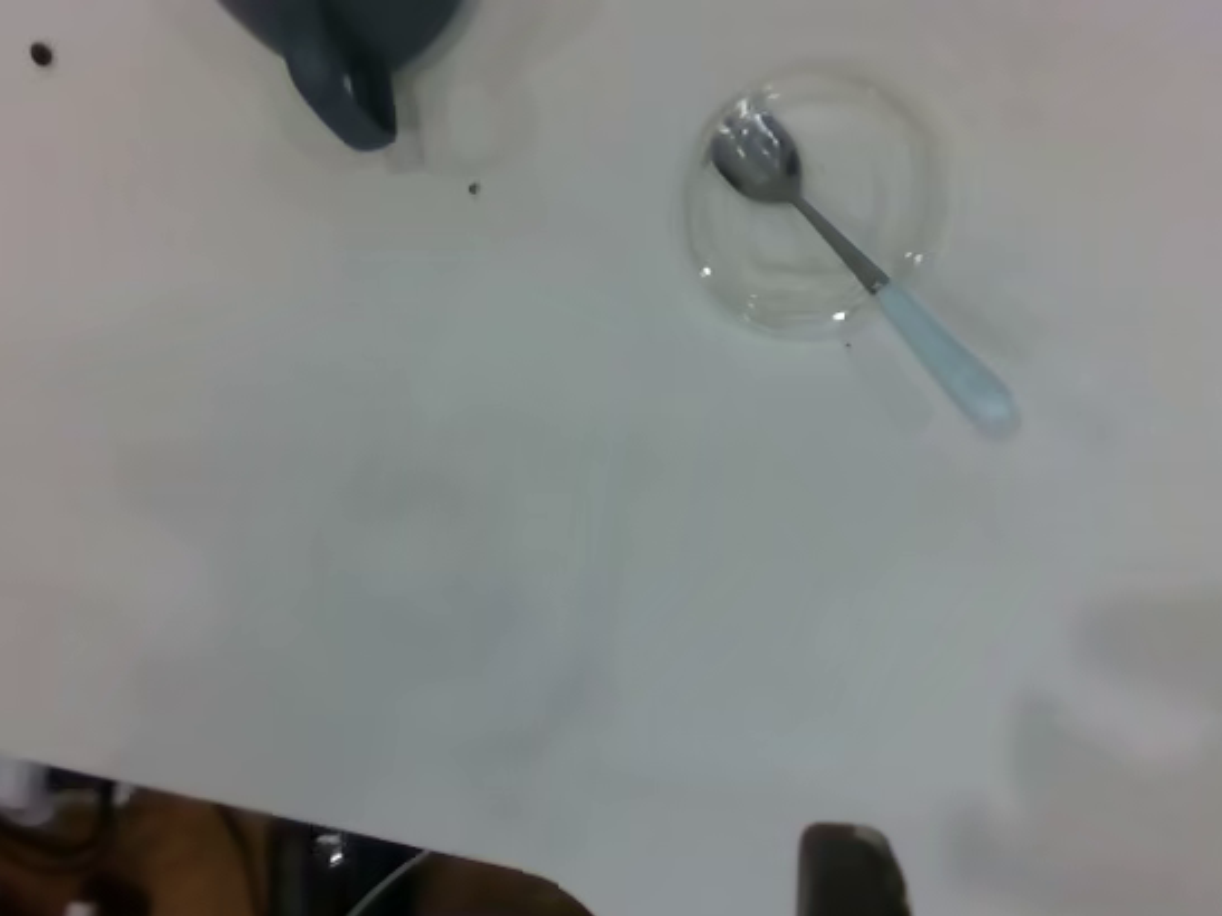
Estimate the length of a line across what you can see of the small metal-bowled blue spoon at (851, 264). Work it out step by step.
True size ~ 14.6 cm
Edge pixels: (724, 119), (1002, 437)
Apparent size = sqrt((1002 - 724)**2 + (437 - 119)**2) = 422 px
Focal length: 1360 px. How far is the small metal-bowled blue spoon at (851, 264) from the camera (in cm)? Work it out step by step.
Distance from the camera = focal length * true size / apparent size = 1360 * 14.6 / 422 = 47.1 cm
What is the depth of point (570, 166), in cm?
48.9
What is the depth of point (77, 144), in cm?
54.7
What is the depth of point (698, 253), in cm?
47.5
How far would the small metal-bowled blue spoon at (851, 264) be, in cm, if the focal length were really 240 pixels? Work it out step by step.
Distance from the camera = focal length * true size / apparent size = 240 * 14.6 / 422 = 8.3 cm
